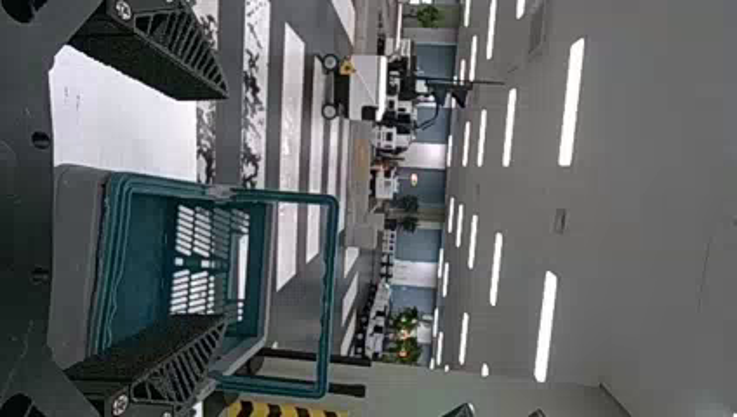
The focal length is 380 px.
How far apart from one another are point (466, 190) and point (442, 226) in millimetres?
3090

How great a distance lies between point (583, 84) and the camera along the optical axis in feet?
11.989

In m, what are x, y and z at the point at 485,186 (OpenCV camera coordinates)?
(2.400, -0.410, 7.728)

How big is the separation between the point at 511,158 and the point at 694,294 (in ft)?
13.406

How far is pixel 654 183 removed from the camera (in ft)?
8.188

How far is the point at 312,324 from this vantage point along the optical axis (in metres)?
4.680

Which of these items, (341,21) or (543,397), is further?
(341,21)

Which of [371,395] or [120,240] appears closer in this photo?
[120,240]

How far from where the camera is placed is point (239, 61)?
2.267m

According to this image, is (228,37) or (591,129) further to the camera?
(591,129)

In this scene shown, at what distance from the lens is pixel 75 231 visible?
8.48 inches

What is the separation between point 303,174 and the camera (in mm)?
3803

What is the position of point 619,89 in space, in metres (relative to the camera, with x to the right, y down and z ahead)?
(2.017, -0.945, 3.002)

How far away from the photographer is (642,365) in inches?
97.53

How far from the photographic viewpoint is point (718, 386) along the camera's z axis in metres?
1.904

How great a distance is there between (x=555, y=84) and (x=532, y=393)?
3.407m

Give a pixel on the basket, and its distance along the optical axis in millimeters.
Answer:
(143, 268), 475 millimeters

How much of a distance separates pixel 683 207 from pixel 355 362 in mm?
2320
